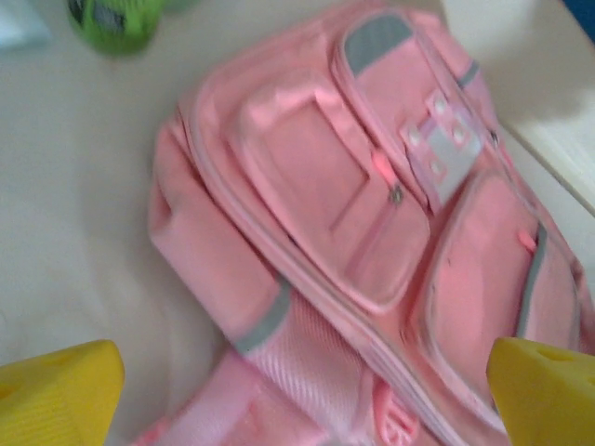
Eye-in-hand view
Which is the more faraway one, the point at (253, 257) or the point at (83, 421)? -> point at (253, 257)
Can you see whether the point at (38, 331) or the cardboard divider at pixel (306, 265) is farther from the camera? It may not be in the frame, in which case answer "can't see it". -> can't see it
Tell me the distance from the viewpoint to the bag at pixel (372, 232). Use cm. Digits only. It may not be in the frame, in which case answer "can't see it". -> 24.7
For this image, is the camera closer to the point at (49, 355) or not, when compared with the point at (527, 177)? (Y/N) -> Y
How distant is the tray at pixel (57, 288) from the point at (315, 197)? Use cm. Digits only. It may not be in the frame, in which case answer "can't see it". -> can't see it
